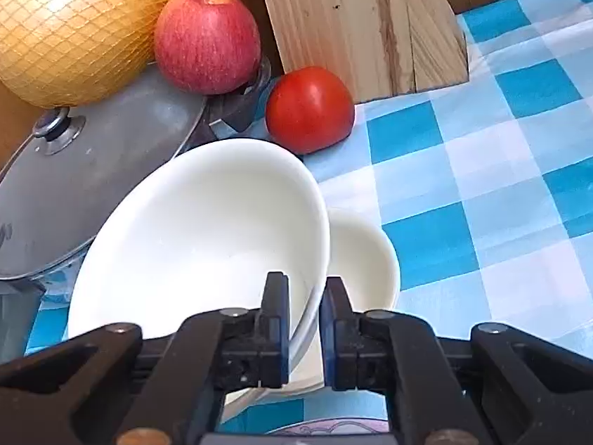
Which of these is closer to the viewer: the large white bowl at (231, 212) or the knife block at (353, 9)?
The large white bowl.
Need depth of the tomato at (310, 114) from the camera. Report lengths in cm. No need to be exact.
39 cm.
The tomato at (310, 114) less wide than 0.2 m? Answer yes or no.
Yes.
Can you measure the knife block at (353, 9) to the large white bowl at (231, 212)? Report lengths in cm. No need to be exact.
24 cm.
